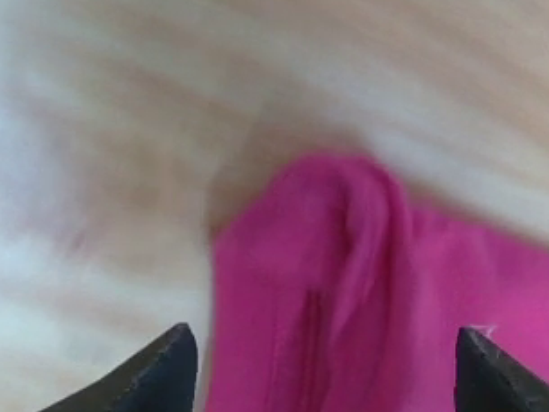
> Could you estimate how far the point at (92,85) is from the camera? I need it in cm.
About 16.4 cm.
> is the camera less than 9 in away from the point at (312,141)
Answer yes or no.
Yes.
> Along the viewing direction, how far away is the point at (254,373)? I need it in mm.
About 195 mm.
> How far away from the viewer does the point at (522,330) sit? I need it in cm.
About 20.7 cm.
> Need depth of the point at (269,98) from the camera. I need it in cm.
About 17.2 cm.
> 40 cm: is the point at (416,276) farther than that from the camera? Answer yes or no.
No.
